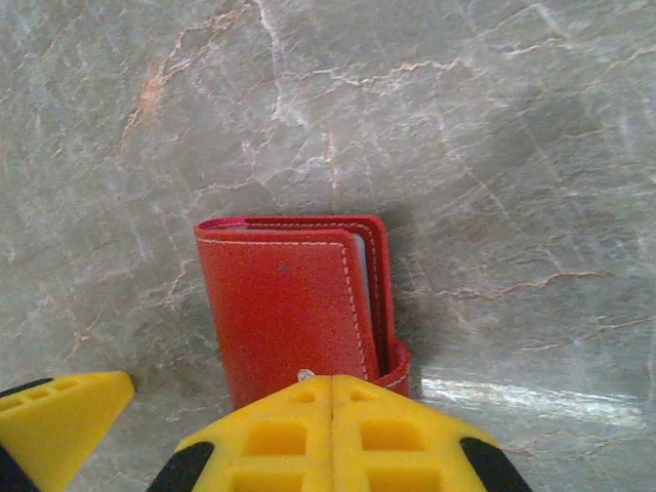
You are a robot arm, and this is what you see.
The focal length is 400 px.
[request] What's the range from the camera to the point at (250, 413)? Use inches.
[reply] Maybe 2.9 in.
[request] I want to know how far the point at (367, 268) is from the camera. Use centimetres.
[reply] I'd say 12.5 cm.
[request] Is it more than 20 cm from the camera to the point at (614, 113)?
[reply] no
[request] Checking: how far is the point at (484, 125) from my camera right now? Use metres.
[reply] 0.113 m, roughly.
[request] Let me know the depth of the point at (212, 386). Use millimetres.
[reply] It's about 189 mm away.
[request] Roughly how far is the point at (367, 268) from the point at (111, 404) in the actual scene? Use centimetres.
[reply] About 16.9 cm.
